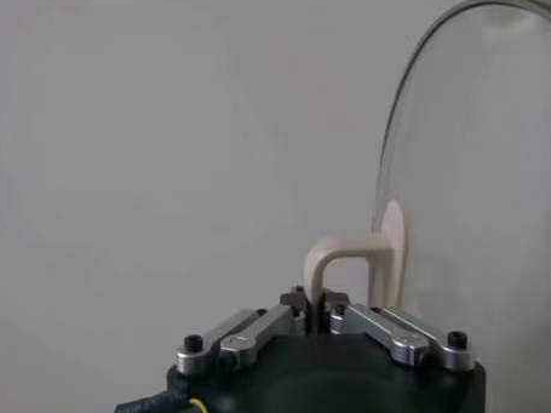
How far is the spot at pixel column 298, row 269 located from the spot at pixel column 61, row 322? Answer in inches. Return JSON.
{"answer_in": 19.2}
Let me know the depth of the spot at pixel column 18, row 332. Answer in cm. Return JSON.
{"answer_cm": 81.6}
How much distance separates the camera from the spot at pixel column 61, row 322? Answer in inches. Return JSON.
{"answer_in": 31.1}
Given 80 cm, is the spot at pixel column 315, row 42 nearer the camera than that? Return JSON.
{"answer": true}
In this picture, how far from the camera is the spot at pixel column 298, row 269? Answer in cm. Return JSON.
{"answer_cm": 67.2}
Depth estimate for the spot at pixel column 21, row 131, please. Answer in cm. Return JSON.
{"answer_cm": 69.6}
